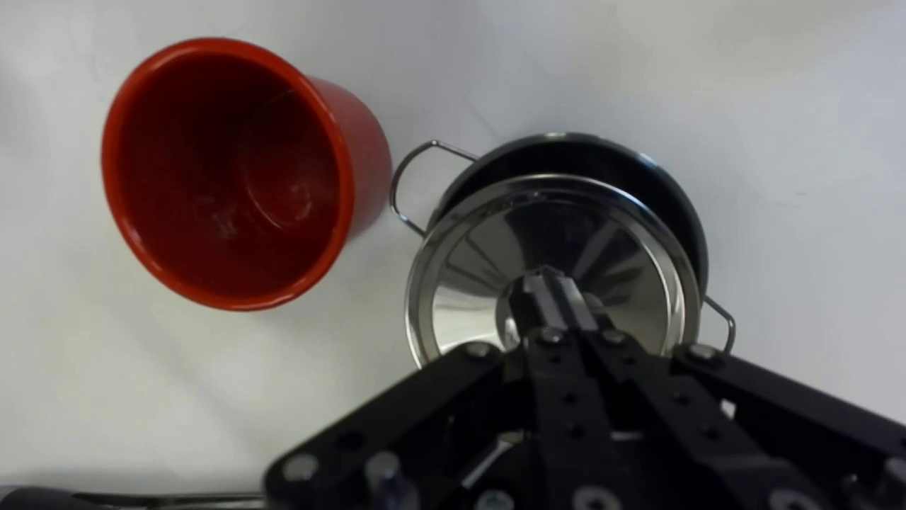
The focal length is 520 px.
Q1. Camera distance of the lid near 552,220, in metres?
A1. 0.175m

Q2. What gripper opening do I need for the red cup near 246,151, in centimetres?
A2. 9.0cm

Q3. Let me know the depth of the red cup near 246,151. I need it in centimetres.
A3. 25.5cm

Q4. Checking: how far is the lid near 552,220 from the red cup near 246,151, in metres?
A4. 0.162m

